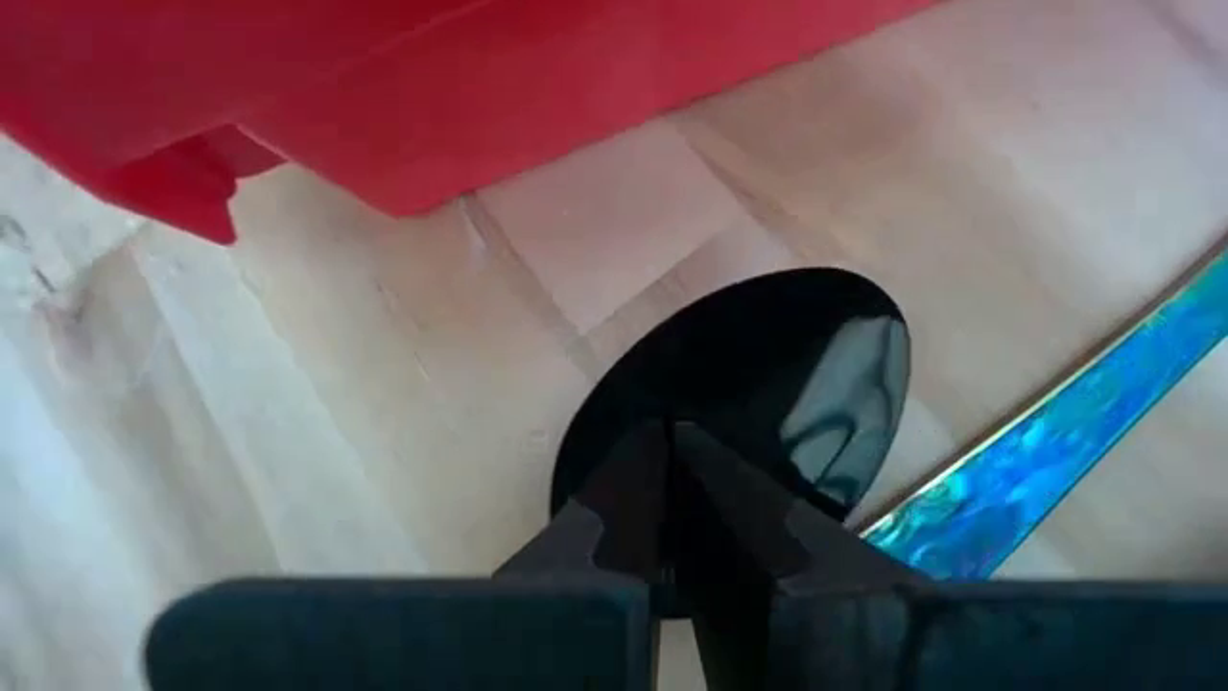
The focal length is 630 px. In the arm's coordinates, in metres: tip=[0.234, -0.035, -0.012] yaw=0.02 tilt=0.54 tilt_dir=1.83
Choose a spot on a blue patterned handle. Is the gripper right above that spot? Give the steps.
Blue patterned handle: pixel (966, 519)
Spot straight below the gripper: (673, 447)
Offset right in the picture ≈ 0.049 m
Offset up in the picture ≈ -0.012 m
Picture right, in the arm's axes = (cos(yaw), sin(yaw)) = (cos(0.02), sin(0.02)) = (1.000, 0.020)
Picture up, in the arm's axes = (-sin(yaw), cos(yaw)) = (-0.020, 1.000)
Move = offset right * picture right + offset up * picture up = 0.049 * (1.000, 0.020) + (-0.012) * (-0.020, 1.000) = (0.049, -0.011) m
New position = tip + move = (0.234, -0.035) + (0.049, -0.011) = (0.283, -0.046) m
Length of the move = sqrt(0.049^2 + (-0.011)^2) = 0.050 m
Lined up (within 0.02 m)? 0.050 >= 0.02, so no
